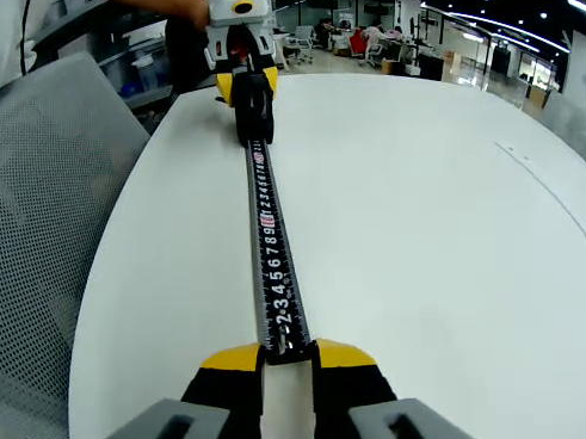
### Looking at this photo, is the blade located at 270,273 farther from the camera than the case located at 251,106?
No

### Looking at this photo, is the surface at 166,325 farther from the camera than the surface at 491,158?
No

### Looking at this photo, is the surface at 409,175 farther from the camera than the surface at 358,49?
No

